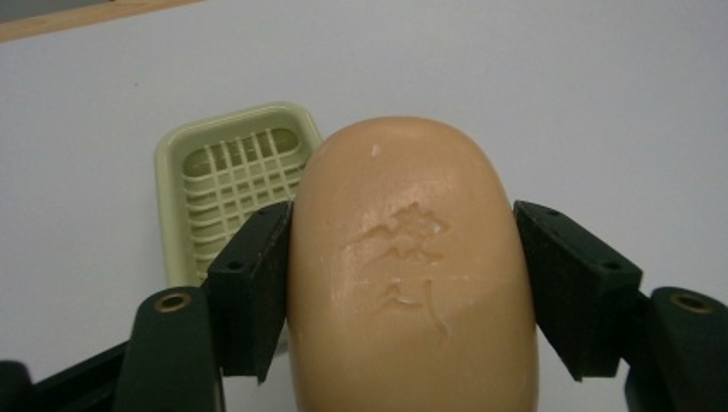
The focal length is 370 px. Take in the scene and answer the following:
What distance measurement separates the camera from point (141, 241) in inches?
7.86

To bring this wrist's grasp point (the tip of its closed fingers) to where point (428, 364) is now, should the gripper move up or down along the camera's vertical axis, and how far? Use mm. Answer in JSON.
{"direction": "down", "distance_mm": 22}

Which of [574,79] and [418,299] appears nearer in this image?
[418,299]

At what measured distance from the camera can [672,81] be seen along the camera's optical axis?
27.3 centimetres

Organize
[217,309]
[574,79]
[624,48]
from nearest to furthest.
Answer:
[217,309], [574,79], [624,48]

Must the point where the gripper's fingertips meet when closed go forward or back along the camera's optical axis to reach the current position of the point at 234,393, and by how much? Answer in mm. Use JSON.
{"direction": "forward", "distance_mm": 48}

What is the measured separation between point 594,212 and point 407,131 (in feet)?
0.570

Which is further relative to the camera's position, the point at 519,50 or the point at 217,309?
the point at 519,50

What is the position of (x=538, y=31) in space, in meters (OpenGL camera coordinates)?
(0.143, 0.143, -0.303)

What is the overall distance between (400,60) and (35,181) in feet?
0.821

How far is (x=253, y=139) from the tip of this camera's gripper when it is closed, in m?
0.131

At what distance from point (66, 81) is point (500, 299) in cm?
32.6

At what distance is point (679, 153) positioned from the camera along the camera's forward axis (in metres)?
0.236

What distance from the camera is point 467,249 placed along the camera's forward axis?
77 mm

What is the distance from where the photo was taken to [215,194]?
0.643 ft

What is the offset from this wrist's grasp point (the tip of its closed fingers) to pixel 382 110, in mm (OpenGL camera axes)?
(2, 72, -140)

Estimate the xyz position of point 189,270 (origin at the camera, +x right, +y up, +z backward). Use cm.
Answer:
(-7.6, -2.8, -16.3)

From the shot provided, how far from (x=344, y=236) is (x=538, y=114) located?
0.225 m

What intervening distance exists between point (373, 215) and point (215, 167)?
0.153 m

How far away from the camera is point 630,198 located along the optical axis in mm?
218

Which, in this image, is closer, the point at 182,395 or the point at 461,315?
the point at 182,395

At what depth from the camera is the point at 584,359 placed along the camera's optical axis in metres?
0.069

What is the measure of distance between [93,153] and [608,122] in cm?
33.6

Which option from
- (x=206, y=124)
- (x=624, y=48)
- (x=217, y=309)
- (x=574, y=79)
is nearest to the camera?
(x=217, y=309)

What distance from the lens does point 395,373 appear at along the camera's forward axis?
68mm

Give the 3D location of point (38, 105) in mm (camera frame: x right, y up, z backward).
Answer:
(-222, 69, -252)

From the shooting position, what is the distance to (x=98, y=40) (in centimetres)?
29.0
